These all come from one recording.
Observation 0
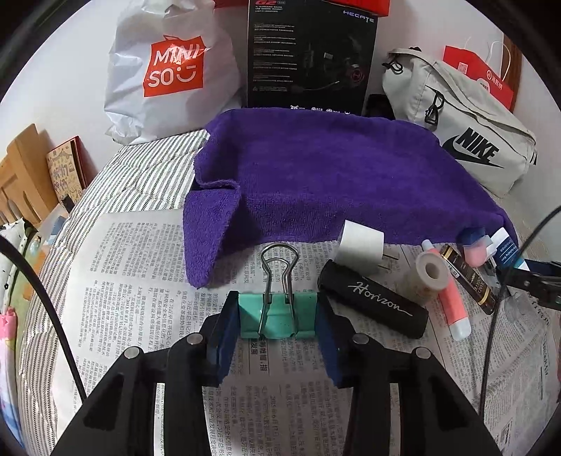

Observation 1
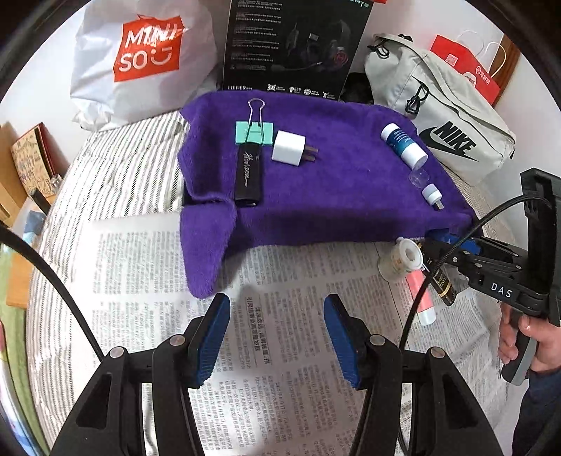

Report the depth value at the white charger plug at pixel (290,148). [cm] 19.2 cm.
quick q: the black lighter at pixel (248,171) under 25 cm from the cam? Yes.
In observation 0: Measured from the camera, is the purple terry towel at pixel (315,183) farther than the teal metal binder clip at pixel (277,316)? Yes.
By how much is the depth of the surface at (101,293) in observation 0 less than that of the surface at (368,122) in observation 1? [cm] 15.7 cm.
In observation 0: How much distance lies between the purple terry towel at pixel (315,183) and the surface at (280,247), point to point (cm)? 8.1 cm.
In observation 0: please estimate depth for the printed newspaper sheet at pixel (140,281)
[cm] 12.7 cm.
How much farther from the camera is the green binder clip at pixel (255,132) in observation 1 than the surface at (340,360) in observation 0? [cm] 14.7 cm.
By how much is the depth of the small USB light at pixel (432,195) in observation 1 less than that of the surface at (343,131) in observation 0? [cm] 5.5 cm.
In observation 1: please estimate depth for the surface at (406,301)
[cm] 16.4 cm.
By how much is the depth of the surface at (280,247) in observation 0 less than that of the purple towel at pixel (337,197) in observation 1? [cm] 4.9 cm.
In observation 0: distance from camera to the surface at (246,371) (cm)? 9.9 cm.
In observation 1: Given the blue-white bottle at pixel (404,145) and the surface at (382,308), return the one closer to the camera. The surface at (382,308).
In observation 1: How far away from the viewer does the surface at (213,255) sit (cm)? 12.6 cm.
